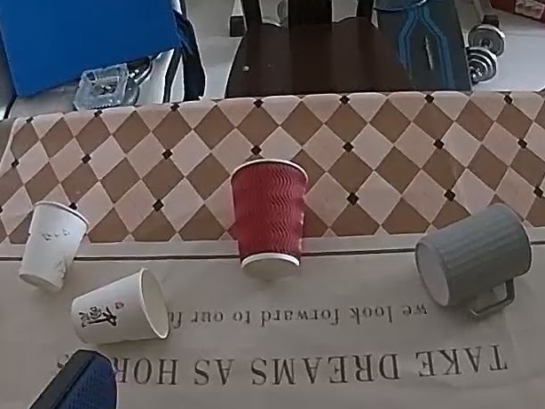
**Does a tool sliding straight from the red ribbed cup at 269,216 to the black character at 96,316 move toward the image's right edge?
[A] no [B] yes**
A

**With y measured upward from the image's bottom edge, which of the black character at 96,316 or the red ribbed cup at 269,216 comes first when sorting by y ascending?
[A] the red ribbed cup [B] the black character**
B

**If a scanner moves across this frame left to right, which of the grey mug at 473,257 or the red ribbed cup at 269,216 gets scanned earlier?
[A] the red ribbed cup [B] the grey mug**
A

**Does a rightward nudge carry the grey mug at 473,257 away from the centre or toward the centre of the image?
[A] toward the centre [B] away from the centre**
B

